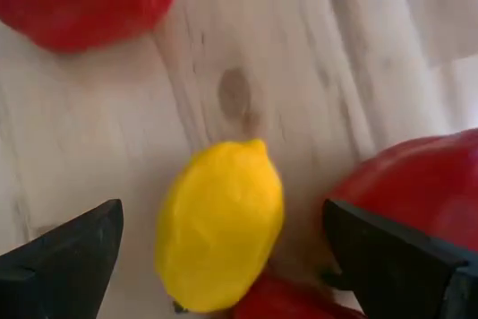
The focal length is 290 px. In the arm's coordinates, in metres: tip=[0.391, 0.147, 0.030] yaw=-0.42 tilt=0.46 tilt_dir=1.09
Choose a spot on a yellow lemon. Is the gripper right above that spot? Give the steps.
Yellow lemon: at (220, 225)
Where the gripper would land: (228, 212)
Gap right in the image ≈ -0.003 m
Gap up in the image ≈ -0.005 m
Image right, in the arm's axes = (cos(yaw), sin(yaw)) = (cos(-0.42), sin(-0.42)) = (0.913, -0.408)
Image up, in the arm's axes = (-sin(yaw), cos(yaw)) = (0.408, 0.913)
Move = gap right * image right + gap up * image up = -0.003 * (0.913, -0.408) + (-0.005) * (0.408, 0.913) = (-0.005, -0.003) m
New position = tip + move = (0.391, 0.147) + (-0.005, -0.003) = (0.386, 0.144) m
Length of the move = sqrt((-0.005)^2 + (-0.003)^2) = 0.006 m
Lined up (within 0.02 m)? 0.006 < 0.02, so yes
